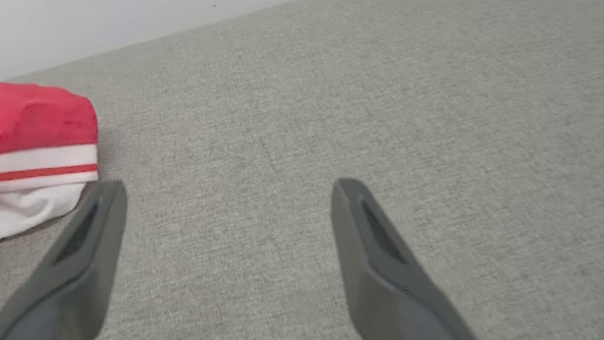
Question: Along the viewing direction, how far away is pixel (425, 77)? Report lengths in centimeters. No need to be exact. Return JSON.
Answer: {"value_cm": 28}

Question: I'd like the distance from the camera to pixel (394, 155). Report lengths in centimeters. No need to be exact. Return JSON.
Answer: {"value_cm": 24}

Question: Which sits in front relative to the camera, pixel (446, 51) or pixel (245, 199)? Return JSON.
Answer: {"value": "pixel (245, 199)"}

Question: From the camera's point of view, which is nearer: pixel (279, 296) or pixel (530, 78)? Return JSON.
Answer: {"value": "pixel (279, 296)"}

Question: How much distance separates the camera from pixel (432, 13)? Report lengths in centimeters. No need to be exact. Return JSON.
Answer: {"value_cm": 34}

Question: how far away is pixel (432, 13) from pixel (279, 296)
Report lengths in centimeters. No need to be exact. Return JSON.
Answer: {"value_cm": 23}

